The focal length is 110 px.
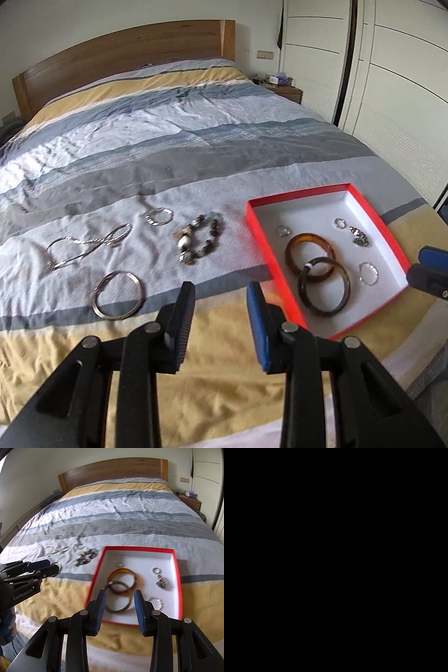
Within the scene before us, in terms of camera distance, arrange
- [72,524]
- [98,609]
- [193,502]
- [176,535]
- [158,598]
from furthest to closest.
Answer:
[193,502] > [72,524] > [176,535] > [158,598] > [98,609]

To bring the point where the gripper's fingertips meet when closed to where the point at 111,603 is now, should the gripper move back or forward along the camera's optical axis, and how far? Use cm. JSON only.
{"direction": "forward", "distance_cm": 11.0}

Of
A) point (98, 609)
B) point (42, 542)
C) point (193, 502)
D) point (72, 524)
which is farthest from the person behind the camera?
point (193, 502)

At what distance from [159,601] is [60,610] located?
0.851 ft

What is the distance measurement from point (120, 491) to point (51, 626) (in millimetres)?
1262

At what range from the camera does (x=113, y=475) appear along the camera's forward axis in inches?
50.88

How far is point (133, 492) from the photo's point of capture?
3.044 feet

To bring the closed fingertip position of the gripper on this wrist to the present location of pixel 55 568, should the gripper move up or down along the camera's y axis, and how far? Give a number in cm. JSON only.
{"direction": "up", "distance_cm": 2.9}

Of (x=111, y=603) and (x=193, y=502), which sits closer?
(x=111, y=603)

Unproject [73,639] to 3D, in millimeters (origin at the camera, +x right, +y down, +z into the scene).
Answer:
(-24, 46, 47)

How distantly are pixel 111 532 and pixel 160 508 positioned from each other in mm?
409

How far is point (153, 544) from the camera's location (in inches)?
13.35

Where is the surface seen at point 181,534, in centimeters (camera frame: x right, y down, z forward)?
(27.7, -10.8, 35.6)

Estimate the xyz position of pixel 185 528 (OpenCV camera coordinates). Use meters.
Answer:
(0.330, -0.151, 0.388)

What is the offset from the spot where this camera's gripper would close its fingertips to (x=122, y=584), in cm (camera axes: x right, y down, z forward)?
(1.3, 1.5, 12.2)

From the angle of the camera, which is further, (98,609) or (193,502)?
(193,502)

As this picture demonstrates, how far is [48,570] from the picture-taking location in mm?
164

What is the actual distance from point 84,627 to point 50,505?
65.79 inches

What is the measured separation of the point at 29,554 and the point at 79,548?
1.099 feet

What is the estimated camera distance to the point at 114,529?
17.24 inches

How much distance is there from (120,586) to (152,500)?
75.9 centimetres

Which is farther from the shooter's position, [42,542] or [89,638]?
[42,542]

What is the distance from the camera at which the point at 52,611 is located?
9.32 inches

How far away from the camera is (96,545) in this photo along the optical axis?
385 mm

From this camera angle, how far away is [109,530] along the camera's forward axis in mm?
442

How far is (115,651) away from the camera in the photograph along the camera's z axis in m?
0.155

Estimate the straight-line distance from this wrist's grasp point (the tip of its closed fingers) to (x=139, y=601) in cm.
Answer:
3.7
